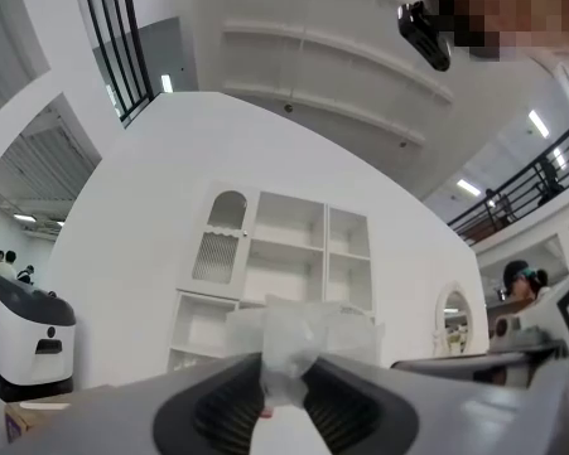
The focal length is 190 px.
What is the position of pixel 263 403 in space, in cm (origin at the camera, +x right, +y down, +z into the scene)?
(-1.3, 11.0, 8.8)

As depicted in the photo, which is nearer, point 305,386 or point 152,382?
point 152,382

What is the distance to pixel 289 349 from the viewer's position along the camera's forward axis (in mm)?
95

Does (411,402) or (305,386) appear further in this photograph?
(305,386)

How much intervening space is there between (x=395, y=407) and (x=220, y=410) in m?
0.070

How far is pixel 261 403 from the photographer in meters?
0.087

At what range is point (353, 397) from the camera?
0.057 m

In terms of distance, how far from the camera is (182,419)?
0.036 meters

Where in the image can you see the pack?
(307, 320)

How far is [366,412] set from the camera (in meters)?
0.049

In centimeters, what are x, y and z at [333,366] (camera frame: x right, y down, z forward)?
(2.6, 7.0, 8.0)

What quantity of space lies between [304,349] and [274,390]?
0.035m

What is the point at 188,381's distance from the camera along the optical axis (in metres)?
0.059

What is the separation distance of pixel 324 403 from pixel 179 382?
0.074 metres

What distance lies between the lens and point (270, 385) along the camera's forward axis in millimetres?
92

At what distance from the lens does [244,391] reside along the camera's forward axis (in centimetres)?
7.5
